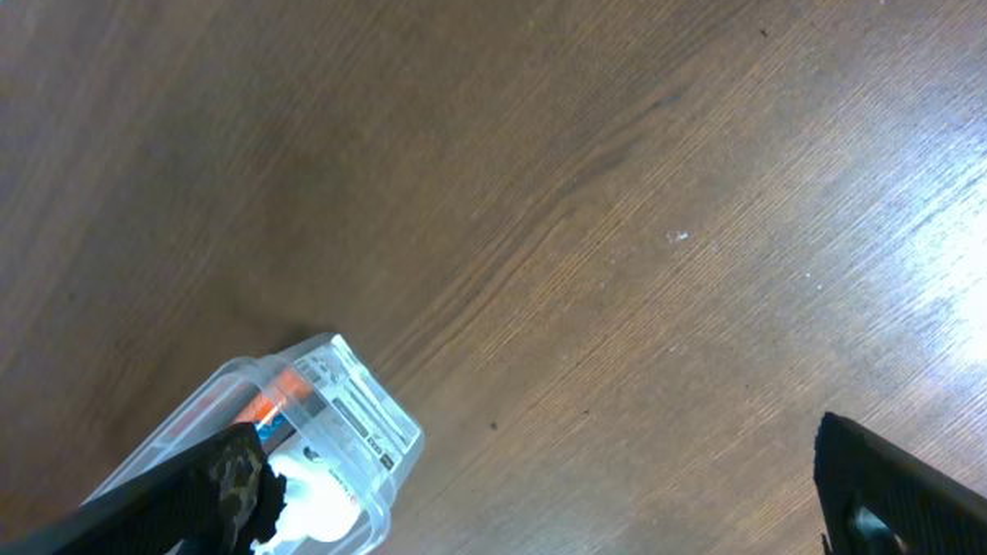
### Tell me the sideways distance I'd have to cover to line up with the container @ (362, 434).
left by 10.0 cm

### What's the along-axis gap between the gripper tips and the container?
18.6 cm

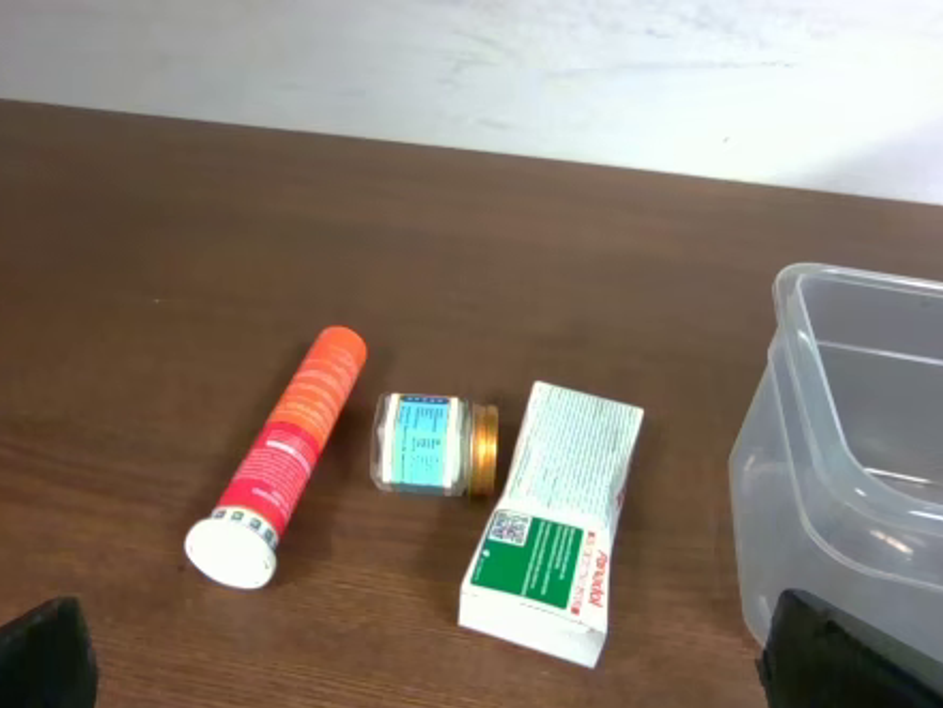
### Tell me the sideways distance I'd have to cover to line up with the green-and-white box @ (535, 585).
right by 3.5 cm

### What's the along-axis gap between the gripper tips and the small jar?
17.7 cm

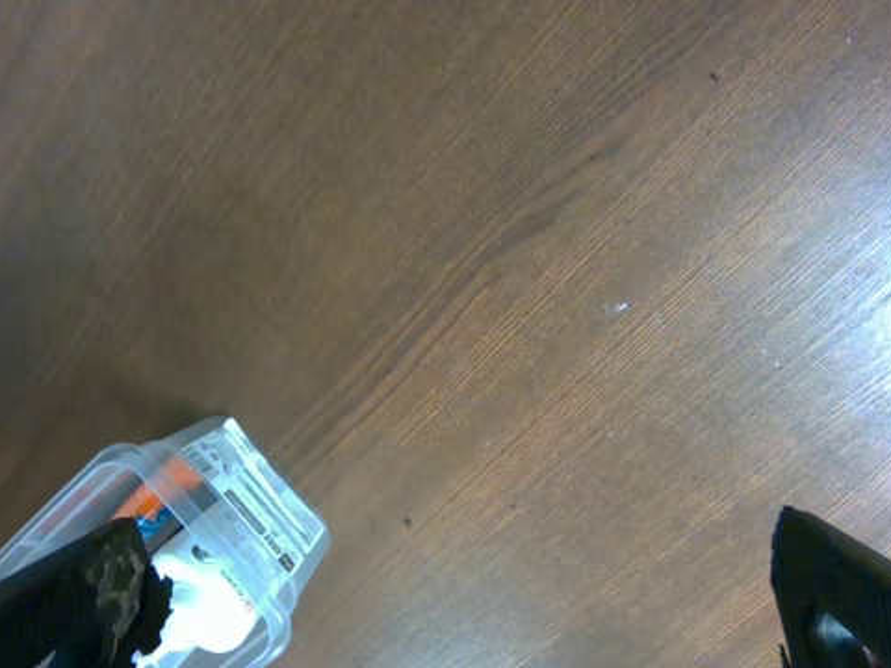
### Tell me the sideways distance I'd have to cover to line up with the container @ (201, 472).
left by 13.1 cm

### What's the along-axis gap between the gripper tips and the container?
19.6 cm

